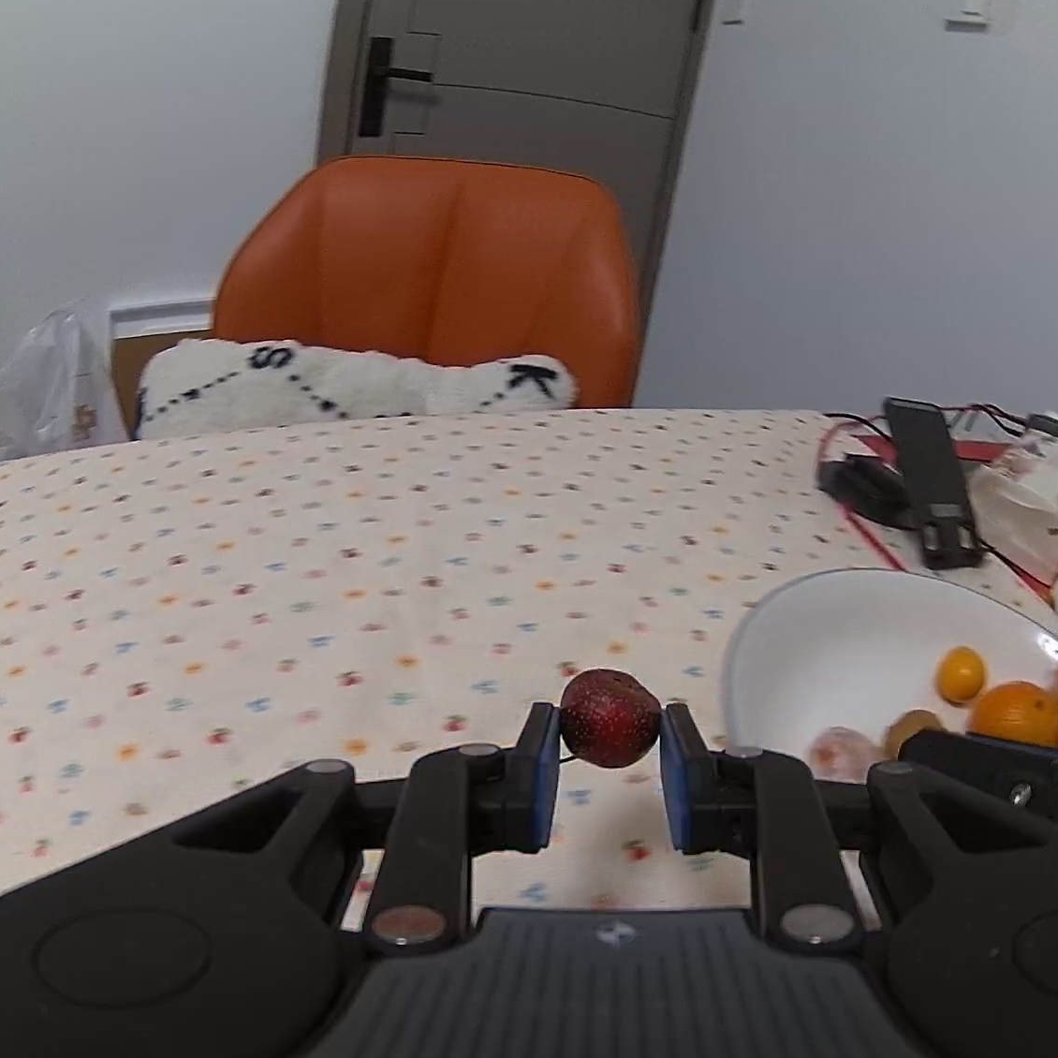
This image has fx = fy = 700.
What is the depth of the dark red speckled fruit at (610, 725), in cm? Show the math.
True size ~ 2.2 cm
Opposite edges: (610, 669), (610, 767)
Size in the image = 767 - 669 = 98 px
Distance = focal length * true size / size in the image = 700 * 2.2 / 98 = 15.7 cm
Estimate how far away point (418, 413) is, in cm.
65.3
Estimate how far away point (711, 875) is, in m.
0.209
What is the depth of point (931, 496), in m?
0.414
